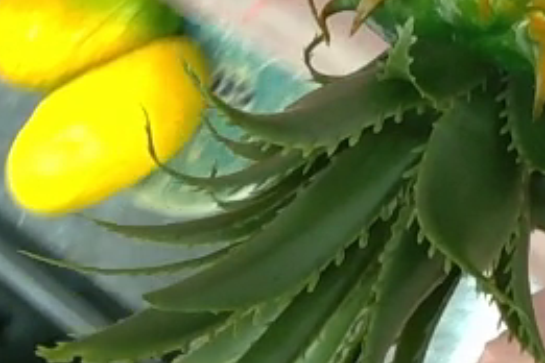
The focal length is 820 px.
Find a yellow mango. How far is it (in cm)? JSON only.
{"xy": [99, 134], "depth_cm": 40.8}
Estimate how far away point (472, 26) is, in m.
0.132
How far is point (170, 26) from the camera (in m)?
0.428
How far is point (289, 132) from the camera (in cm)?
14.2
